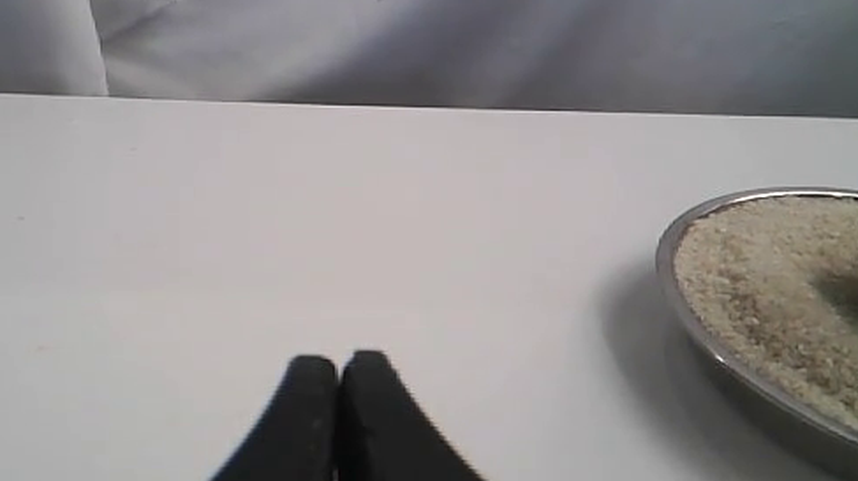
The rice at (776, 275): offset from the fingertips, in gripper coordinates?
22.1 cm right, 10.9 cm down, 30.0 cm forward
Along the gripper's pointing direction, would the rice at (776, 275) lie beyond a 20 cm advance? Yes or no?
Yes
